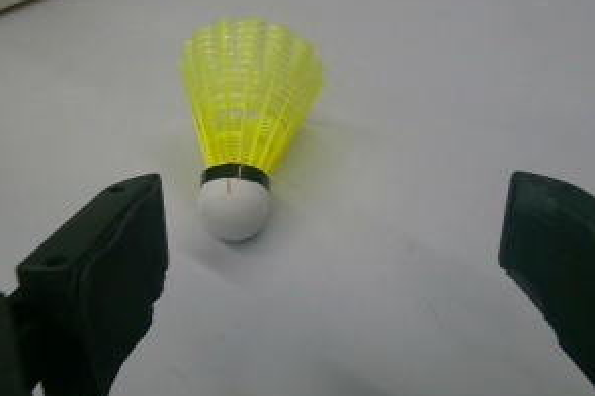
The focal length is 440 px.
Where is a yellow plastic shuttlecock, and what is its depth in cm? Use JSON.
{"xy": [247, 65], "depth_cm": 17.3}
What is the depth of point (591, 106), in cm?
22.4
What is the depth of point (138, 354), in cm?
13.9
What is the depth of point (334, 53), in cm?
27.1
